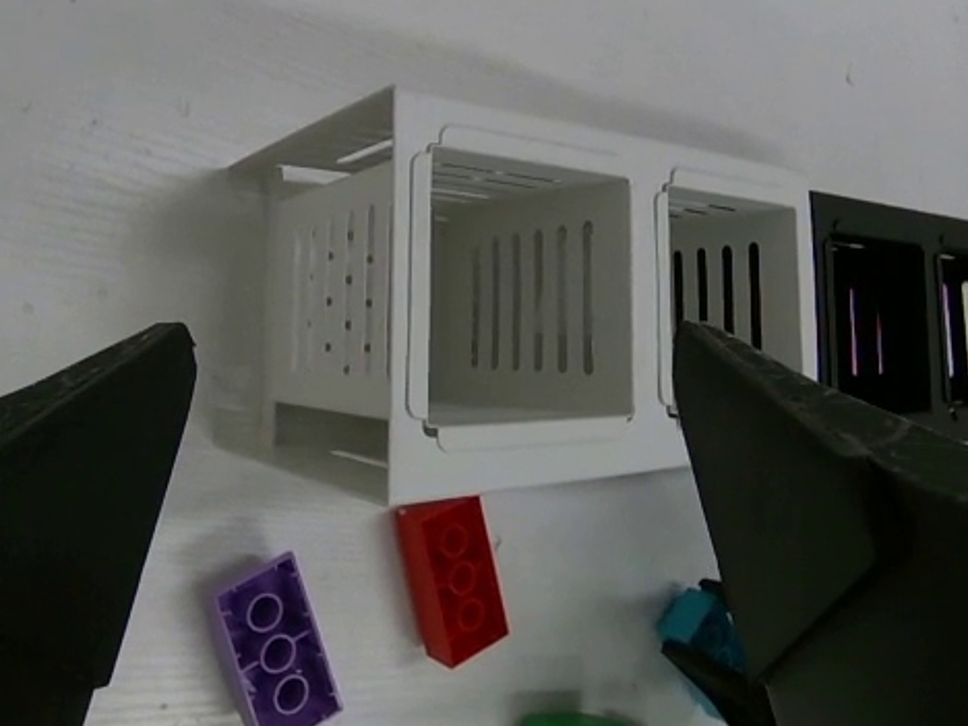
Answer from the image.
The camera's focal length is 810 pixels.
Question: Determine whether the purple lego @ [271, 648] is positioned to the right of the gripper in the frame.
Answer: Nope

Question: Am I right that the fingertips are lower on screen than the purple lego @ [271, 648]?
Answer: Nope

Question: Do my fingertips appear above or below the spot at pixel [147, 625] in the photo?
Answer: Above

